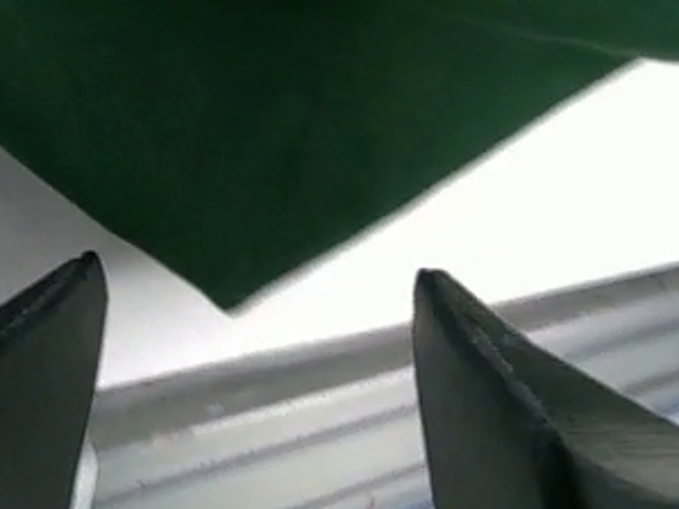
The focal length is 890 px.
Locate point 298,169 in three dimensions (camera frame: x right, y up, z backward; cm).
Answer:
(-0.8, 1.6, -16.5)

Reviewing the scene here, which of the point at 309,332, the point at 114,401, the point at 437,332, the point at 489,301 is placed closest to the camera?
the point at 437,332

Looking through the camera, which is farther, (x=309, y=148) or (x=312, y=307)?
(x=312, y=307)

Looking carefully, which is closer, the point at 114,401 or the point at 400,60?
the point at 400,60

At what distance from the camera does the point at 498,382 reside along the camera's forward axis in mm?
96

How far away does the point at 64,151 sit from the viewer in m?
0.14

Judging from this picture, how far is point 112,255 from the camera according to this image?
0.17 metres

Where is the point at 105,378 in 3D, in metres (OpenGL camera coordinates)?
(-0.048, -0.025, -0.184)

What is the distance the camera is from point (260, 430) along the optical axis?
22.1cm

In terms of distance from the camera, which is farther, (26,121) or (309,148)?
(309,148)

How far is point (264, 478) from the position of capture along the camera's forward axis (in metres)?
0.23

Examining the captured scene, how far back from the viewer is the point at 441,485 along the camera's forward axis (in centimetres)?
12.5

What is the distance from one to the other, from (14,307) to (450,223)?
0.405ft

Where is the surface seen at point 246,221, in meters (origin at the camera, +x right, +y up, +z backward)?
(-0.017, 0.006, -0.164)

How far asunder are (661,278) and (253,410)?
0.15m

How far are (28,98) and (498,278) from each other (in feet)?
0.48

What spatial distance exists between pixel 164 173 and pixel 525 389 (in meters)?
0.08

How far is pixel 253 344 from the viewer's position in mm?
203

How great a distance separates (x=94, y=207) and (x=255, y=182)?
3.0cm

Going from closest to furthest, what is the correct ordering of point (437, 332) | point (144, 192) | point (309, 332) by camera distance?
point (437, 332)
point (144, 192)
point (309, 332)

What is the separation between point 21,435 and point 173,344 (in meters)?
0.08

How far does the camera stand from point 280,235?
0.560 feet

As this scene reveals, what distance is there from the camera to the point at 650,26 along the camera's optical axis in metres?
0.15
